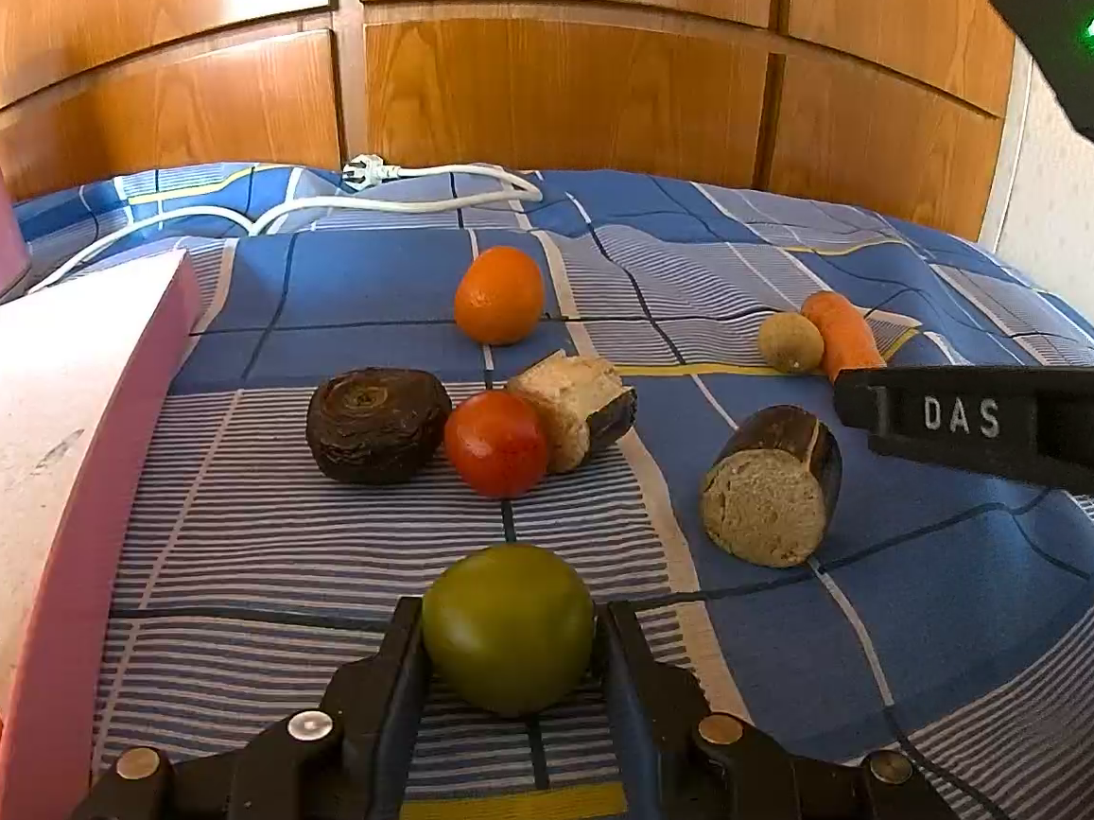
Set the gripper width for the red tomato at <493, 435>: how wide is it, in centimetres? 2.5 cm
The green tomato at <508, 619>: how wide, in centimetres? 3.1 cm
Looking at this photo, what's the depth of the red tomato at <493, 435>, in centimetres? 14.6 cm
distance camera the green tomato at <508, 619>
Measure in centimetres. 9.9 cm
